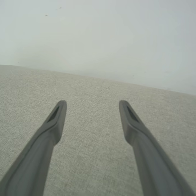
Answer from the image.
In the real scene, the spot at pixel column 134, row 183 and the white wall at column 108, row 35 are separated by 18.5 in, point to point.
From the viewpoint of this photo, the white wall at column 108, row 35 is 19.0 in away.
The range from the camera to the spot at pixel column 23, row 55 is 27.3 in.
